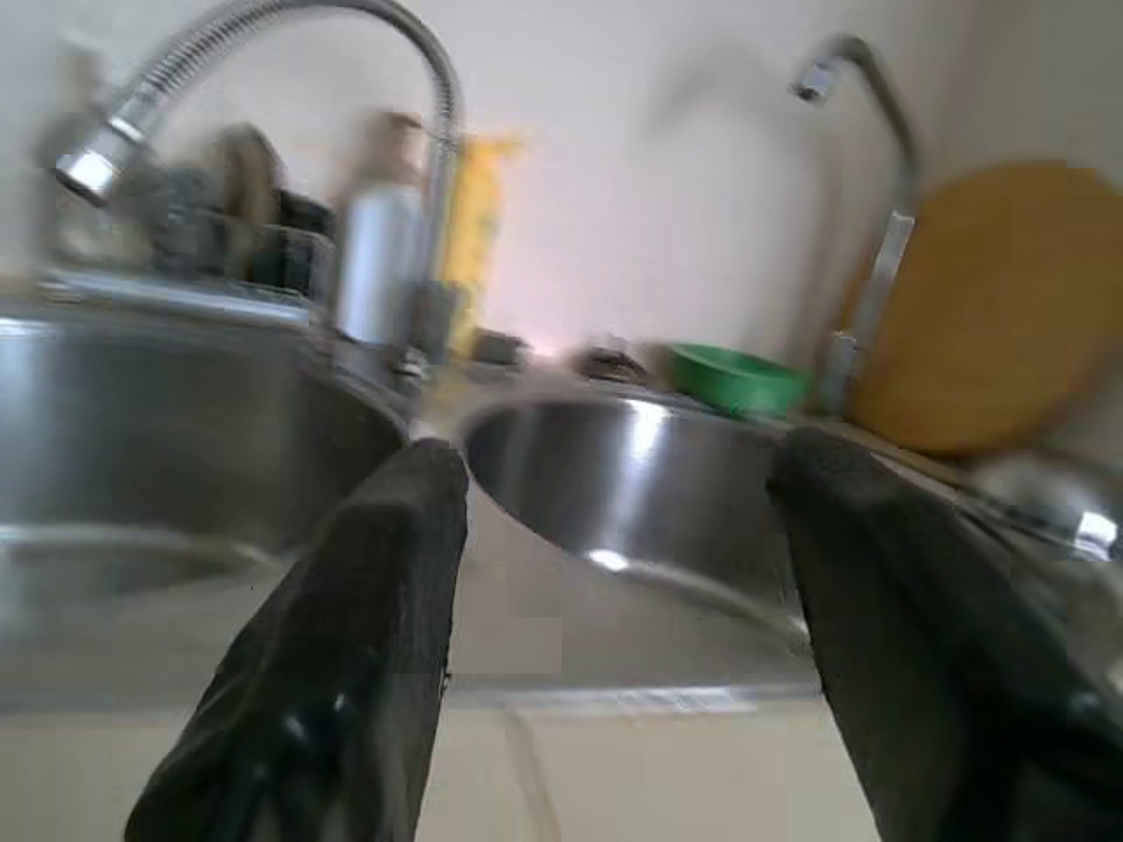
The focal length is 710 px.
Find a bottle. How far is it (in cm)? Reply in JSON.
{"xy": [379, 255], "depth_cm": 58.3}
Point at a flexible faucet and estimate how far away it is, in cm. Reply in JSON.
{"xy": [848, 349], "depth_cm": 72.6}
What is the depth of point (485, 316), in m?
0.694
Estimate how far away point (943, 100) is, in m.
0.796
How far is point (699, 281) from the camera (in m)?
0.769
